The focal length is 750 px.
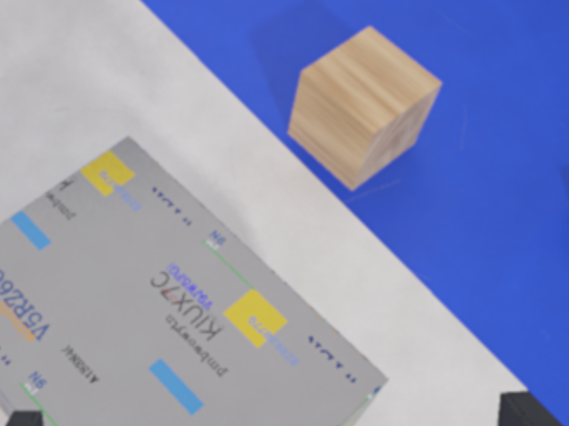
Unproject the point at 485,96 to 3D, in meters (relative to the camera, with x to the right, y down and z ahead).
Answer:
(0.095, -0.055, 0.377)

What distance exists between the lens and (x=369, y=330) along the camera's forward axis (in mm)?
304

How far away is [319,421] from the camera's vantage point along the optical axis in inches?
7.97

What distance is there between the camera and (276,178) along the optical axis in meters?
0.337

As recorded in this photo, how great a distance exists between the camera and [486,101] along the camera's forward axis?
376 millimetres

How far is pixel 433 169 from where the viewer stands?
1.149 feet

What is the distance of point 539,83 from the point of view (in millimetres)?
386

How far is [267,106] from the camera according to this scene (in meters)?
0.358

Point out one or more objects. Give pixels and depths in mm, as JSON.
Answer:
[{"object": "box", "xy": [151, 363], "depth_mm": 204}, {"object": "block", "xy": [362, 106], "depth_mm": 311}]

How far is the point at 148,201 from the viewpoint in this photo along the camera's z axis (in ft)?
0.761
